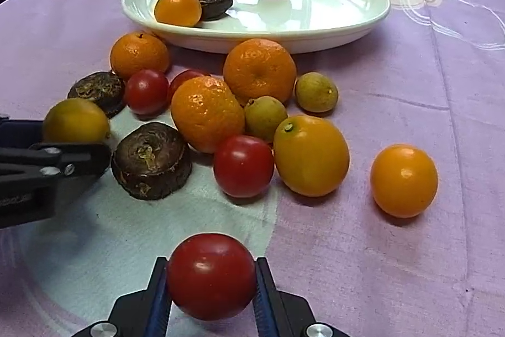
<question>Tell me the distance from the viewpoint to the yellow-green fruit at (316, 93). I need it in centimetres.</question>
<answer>about 19.5 cm</answer>
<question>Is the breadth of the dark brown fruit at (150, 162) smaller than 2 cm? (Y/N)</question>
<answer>N</answer>
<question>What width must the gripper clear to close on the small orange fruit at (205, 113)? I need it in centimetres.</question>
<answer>about 3.3 cm</answer>
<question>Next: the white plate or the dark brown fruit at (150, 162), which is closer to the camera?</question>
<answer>the dark brown fruit</answer>
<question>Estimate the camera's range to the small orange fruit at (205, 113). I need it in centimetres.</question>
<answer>about 16.7 cm</answer>
